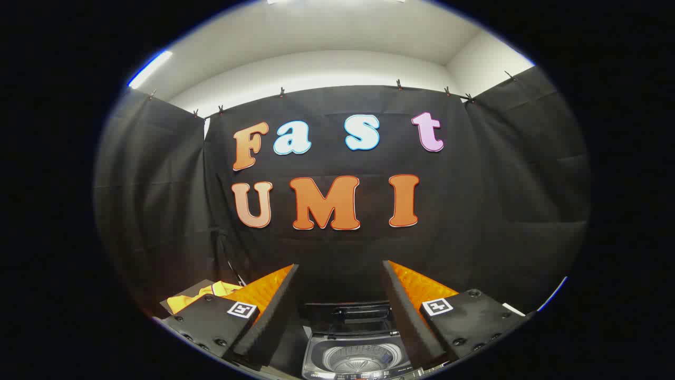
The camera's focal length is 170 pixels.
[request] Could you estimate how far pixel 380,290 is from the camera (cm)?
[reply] 88.3
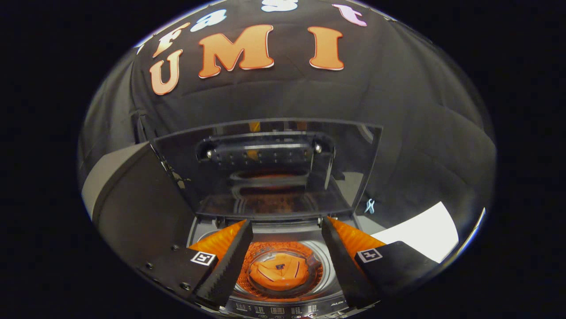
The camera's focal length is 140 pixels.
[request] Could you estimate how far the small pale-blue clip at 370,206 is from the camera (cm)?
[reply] 109.0
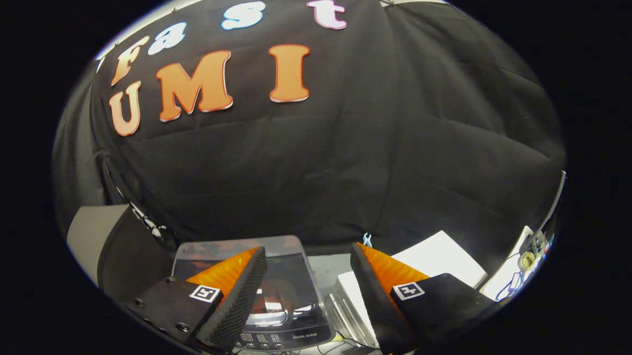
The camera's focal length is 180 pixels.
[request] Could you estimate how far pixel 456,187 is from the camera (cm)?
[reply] 72.4
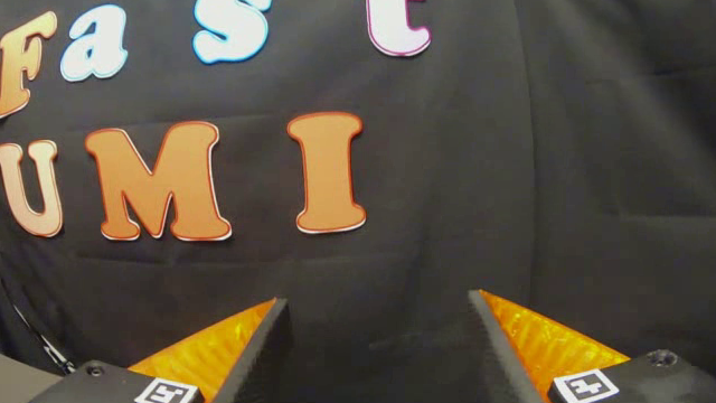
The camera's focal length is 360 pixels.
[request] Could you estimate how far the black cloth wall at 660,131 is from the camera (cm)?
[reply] 63.8
